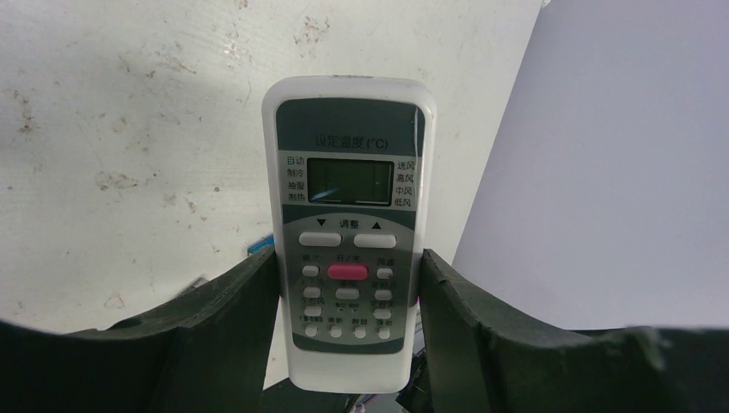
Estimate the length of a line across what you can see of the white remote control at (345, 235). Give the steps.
Physical size ≈ 5.0 cm
Edge pixels: (274, 235), (423, 235)
Apparent size = 423 - 274 = 149 px
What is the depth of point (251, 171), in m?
0.283
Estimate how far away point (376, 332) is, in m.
0.144
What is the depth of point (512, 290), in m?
0.772
